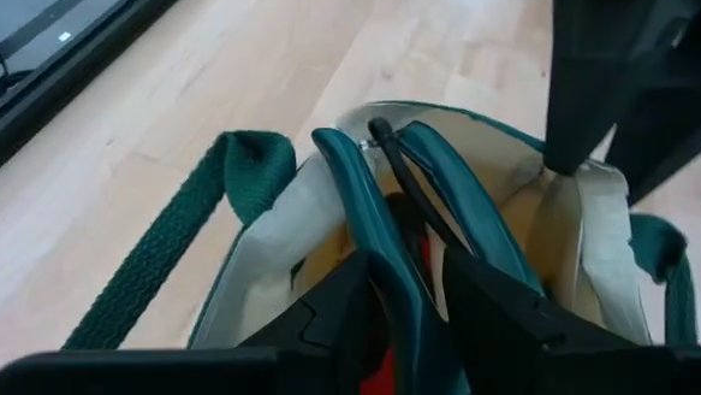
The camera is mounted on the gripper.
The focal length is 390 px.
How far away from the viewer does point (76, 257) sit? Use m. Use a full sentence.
In camera coordinates, point (76, 257) has a depth of 0.237m.
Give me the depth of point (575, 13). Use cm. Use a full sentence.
Relative to the camera, point (575, 13) sits at a depth of 12.5cm.
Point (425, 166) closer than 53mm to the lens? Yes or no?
No.
